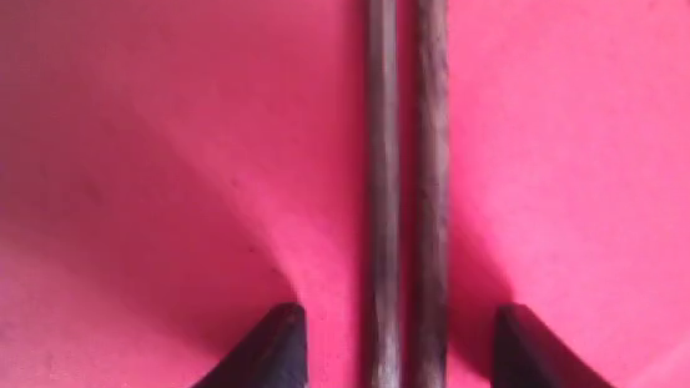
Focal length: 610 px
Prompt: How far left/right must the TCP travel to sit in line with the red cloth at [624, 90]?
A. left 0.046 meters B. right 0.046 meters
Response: B. right 0.046 meters

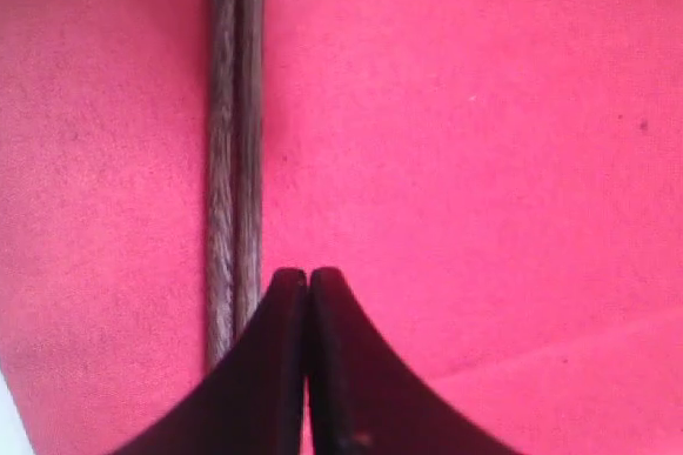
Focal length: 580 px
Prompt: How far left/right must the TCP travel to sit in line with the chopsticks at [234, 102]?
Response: Left 0.017 meters.

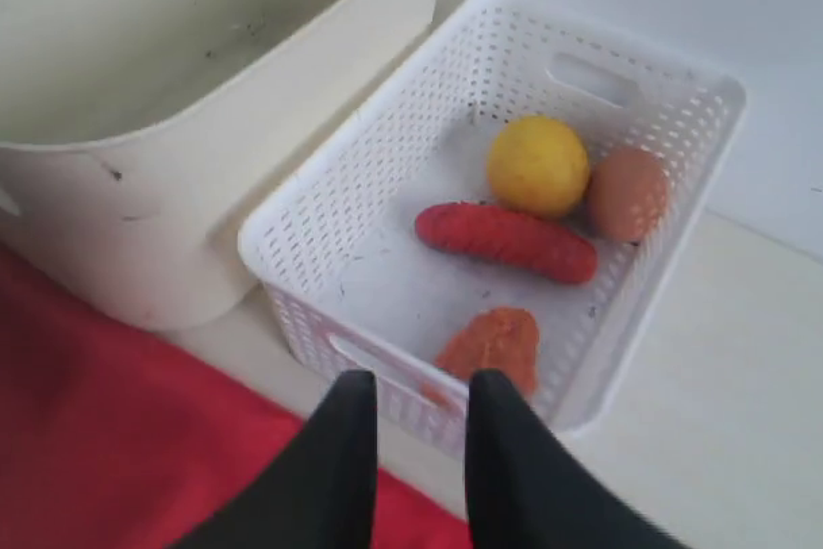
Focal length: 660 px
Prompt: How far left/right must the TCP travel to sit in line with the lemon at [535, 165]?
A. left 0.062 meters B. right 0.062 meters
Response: B. right 0.062 meters

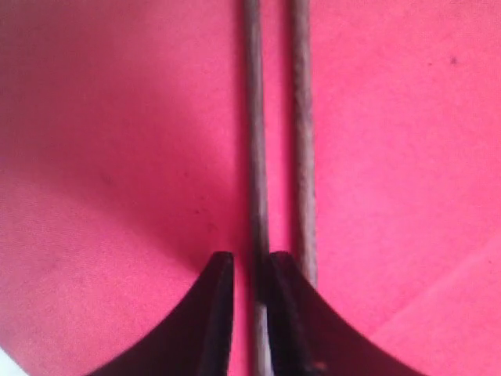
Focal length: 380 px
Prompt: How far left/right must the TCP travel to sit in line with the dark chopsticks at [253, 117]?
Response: Right 0.002 meters.

